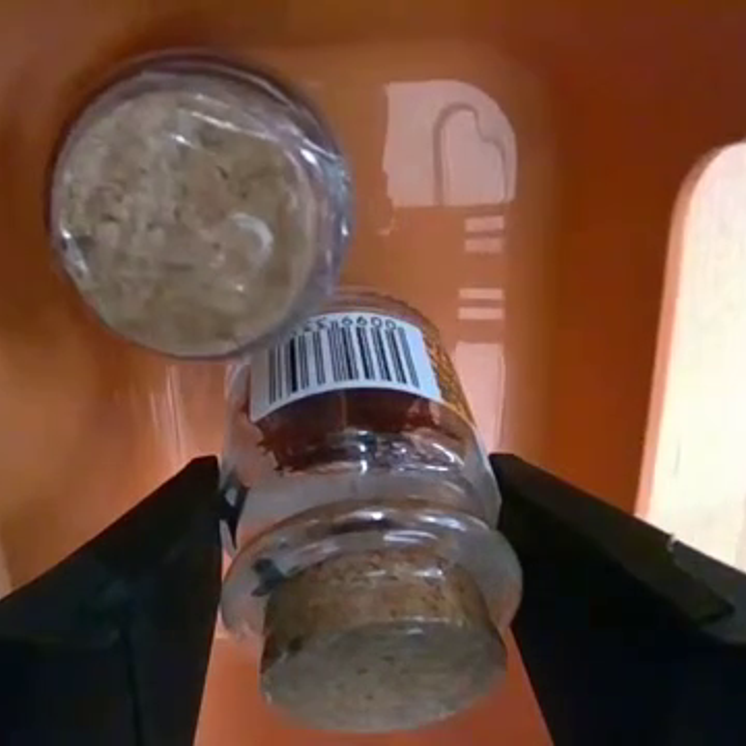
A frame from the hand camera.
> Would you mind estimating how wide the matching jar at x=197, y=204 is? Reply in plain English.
The physical width of the matching jar at x=197, y=204 comes out to 4 cm.
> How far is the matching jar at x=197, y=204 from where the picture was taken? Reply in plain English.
The matching jar at x=197, y=204 lies at roughly 8 cm from the camera.
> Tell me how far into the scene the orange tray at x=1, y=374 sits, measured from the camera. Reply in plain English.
Relative to the camera, the orange tray at x=1, y=374 sits at a depth of 10 cm.
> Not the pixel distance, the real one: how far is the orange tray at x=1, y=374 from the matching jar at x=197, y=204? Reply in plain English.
The straight-line distance between the orange tray at x=1, y=374 and the matching jar at x=197, y=204 is 4 cm.
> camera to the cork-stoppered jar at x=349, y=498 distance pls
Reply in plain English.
The depth of the cork-stoppered jar at x=349, y=498 is 8 cm.
